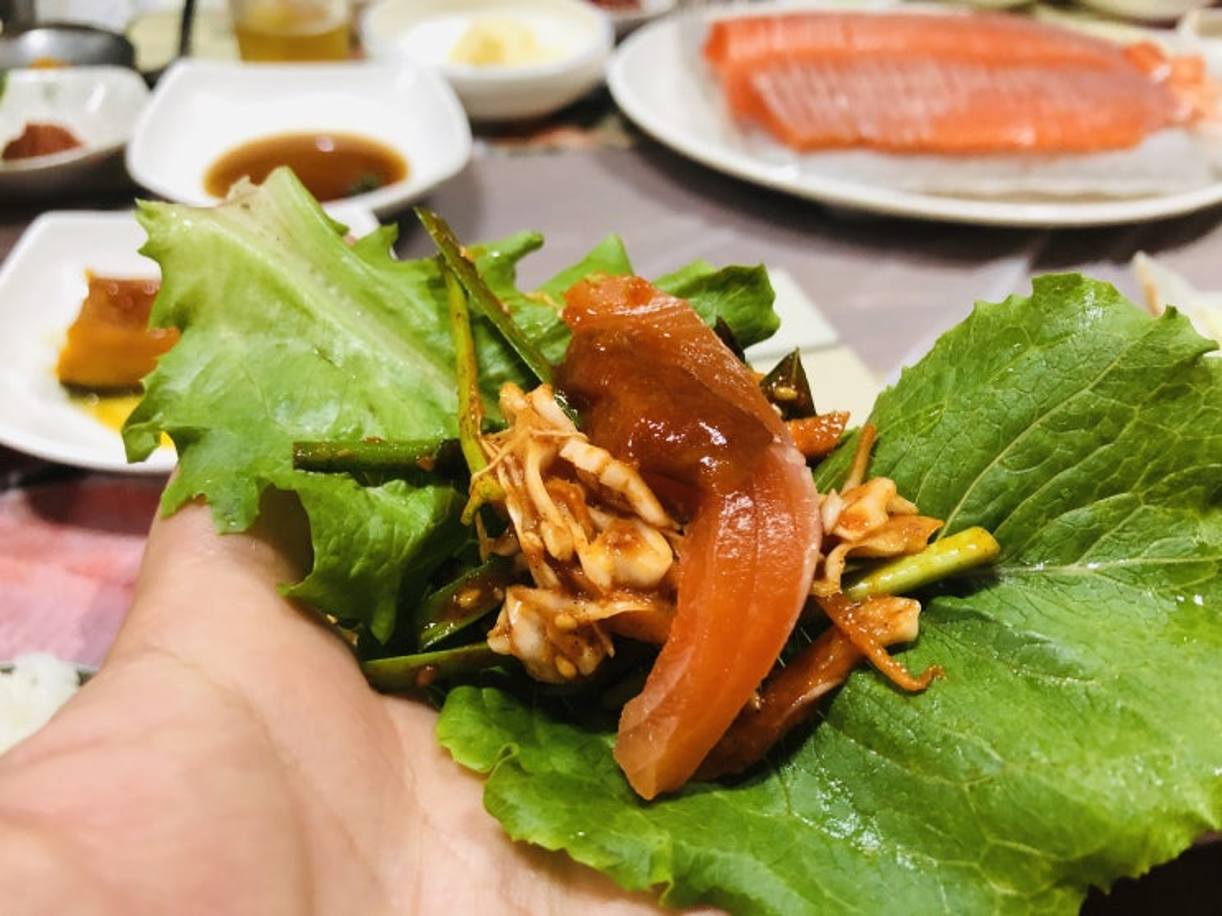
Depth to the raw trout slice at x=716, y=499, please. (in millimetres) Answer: 282
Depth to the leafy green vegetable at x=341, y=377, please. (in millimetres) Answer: 306
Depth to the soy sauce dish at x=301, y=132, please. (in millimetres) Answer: 494
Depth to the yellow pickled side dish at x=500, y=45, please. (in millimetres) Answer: 528
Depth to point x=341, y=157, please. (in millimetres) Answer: 483
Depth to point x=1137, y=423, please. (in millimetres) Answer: 290
